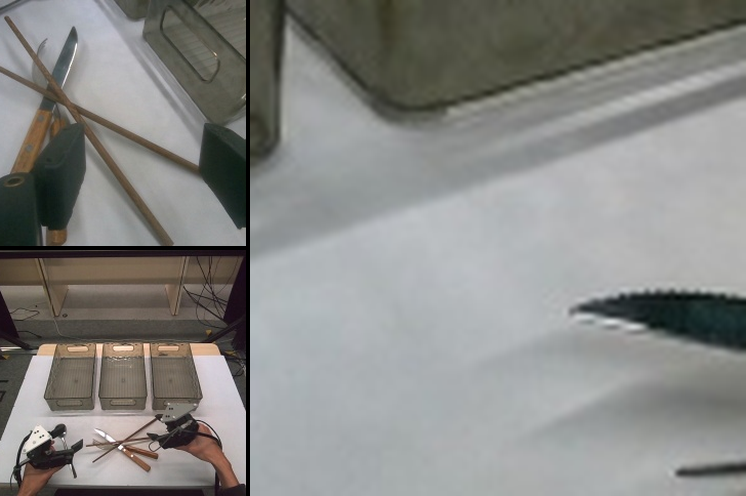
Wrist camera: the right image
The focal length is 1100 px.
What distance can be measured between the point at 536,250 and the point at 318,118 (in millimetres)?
61

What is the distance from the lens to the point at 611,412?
19.7 centimetres

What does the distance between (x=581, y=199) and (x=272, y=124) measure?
6.8 centimetres

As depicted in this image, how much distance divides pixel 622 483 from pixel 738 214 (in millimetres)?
84

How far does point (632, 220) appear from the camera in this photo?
0.786 feet

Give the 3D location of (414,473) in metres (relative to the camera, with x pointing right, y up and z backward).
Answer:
(-0.014, -0.037, -0.181)

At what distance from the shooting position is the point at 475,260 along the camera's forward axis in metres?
0.22

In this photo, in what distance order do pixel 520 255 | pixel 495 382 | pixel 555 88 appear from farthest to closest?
pixel 555 88 > pixel 520 255 > pixel 495 382

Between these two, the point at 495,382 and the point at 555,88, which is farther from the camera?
the point at 555,88

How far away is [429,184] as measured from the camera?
23.8 cm

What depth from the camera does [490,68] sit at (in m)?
0.26

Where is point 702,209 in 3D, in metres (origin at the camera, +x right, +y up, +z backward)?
(0.046, 0.009, -0.246)

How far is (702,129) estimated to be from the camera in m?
0.27

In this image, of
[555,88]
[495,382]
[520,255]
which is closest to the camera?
[495,382]

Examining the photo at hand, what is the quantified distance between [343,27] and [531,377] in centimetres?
10.1

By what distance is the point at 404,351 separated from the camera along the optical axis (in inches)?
7.91

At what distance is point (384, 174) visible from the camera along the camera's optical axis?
0.24m

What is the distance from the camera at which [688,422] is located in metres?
0.20

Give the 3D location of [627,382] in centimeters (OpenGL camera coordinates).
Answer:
(2.4, -2.5, -20.3)

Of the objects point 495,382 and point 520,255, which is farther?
point 520,255

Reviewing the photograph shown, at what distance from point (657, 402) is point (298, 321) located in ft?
0.22

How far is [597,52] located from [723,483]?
12.6 centimetres
